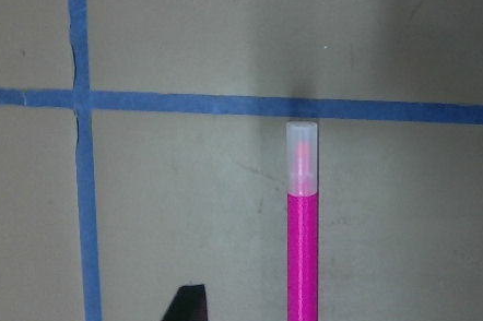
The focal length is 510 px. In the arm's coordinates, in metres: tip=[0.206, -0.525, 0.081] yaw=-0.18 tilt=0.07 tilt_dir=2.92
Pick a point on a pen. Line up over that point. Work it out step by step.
Pen: pixel (302, 132)
Going straight down, the gripper lands at: (358, 198)
Offset right in the image: about -0.028 m
Offset up in the image: about 0.038 m
Image right, in the arm's axes = (cos(yaw), sin(yaw)) = (cos(-0.18), sin(-0.18)) = (0.984, -0.179)
Image up, in the arm's axes = (-sin(yaw), cos(yaw)) = (0.179, 0.984)
Move = offset right * image right + offset up * image up = -0.028 * (0.984, -0.179) + 0.038 * (0.179, 0.984) = (-0.021, 0.042) m
Goal = tip + move = (0.206, -0.525) + (-0.021, 0.042) = (0.185, -0.483) m
Distance to move = sqrt((-0.021)^2 + 0.042^2) = 0.047 m
Lined up before moving (within 0.02 m)? 0.047 >= 0.02, so no
